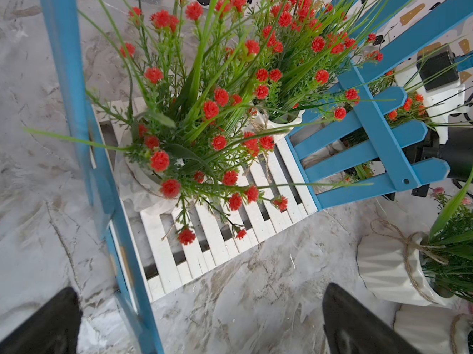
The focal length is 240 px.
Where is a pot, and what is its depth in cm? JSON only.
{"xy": [384, 275], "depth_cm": 32.7}
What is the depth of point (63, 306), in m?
0.080
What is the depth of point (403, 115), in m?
0.254
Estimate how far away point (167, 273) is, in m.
0.248
